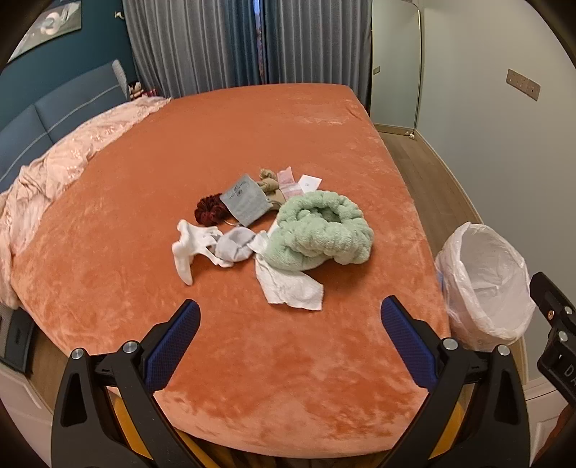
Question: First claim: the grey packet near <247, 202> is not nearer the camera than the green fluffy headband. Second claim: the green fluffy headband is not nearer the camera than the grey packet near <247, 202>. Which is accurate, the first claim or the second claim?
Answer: the first claim

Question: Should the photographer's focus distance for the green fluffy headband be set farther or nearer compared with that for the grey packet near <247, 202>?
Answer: nearer

